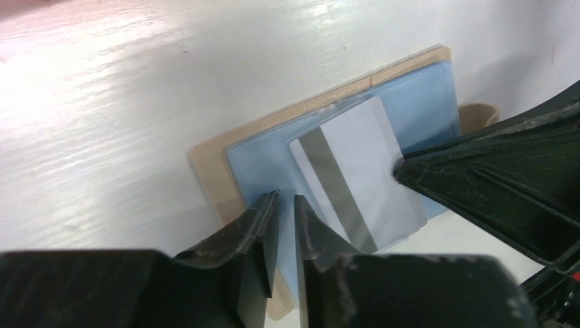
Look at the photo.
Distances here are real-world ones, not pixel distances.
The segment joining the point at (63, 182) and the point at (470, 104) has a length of 227 mm.
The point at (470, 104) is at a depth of 194 mm.
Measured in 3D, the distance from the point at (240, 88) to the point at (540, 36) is 215 mm.
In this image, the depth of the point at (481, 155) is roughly 138 mm.
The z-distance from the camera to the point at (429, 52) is 170 mm.
